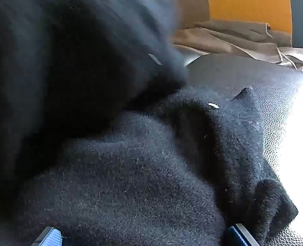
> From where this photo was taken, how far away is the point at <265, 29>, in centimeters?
Estimated at 59.9 cm.
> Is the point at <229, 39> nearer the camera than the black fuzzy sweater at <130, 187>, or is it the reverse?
Pretty sure it's the black fuzzy sweater at <130, 187>.
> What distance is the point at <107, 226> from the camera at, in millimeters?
Depth: 85 mm.
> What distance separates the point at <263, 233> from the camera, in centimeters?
Close to 8.4 cm.
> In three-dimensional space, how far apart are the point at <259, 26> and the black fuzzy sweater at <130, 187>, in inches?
~30.6 in
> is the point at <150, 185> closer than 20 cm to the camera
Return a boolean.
True
